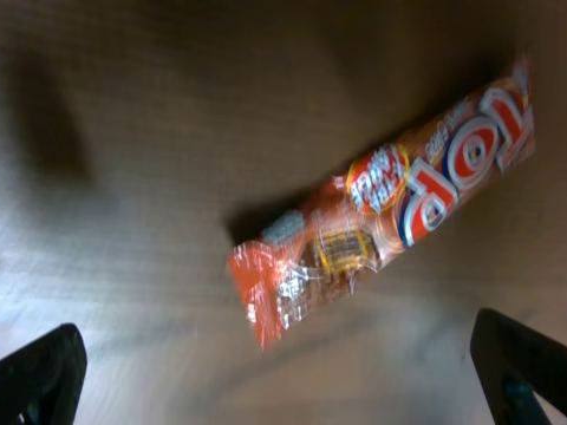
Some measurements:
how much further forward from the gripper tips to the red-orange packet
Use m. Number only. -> 0.082
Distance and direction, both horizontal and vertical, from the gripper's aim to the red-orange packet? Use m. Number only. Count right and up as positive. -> [+0.049, +0.004]
